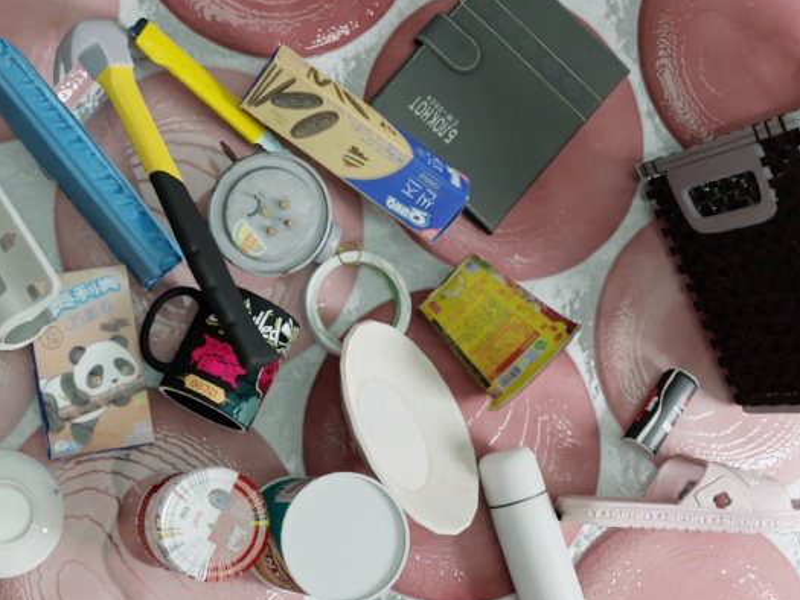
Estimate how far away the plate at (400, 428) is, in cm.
115.1
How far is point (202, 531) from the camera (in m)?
1.068
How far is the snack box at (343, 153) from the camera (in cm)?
119.3
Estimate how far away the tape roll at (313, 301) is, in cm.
120.9
